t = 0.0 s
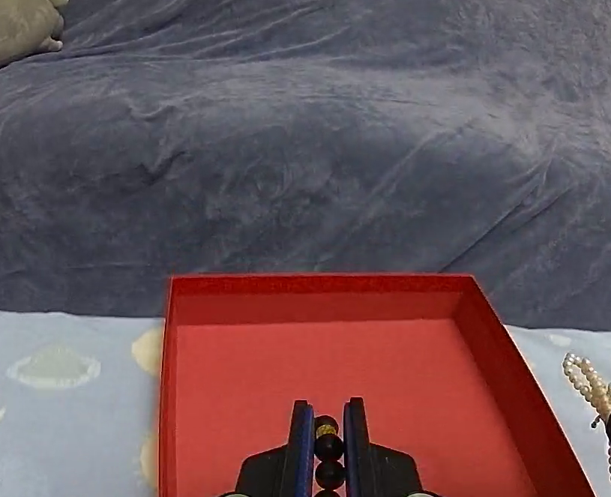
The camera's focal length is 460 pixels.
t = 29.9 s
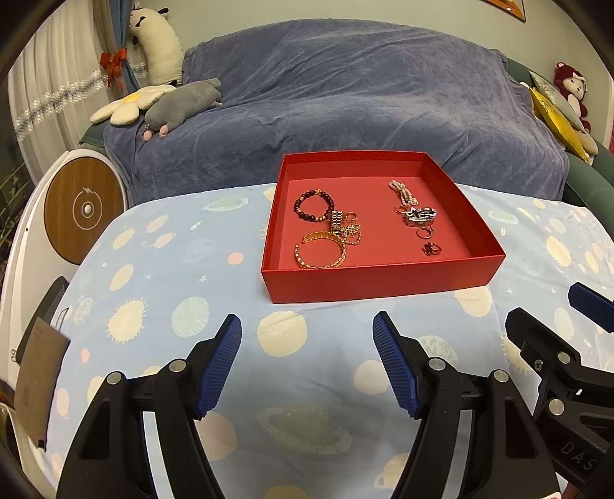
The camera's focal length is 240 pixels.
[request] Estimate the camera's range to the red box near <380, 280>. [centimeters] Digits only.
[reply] 19.9
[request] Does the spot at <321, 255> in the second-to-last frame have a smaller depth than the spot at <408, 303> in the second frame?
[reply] no
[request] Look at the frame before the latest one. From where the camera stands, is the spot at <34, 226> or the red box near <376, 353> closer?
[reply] red box near <376, 353>
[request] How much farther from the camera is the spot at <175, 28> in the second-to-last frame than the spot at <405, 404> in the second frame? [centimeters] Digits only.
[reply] 93.6
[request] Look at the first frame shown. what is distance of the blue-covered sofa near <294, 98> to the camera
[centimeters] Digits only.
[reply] 78.8
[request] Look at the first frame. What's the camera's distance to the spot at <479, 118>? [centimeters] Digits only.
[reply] 84.8
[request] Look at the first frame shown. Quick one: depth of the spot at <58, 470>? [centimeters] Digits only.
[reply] 23.5
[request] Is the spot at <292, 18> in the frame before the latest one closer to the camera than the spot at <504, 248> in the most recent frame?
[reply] no
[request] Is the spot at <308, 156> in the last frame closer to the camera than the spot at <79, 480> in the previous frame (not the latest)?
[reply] no
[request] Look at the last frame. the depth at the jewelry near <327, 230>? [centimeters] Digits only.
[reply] 29.3
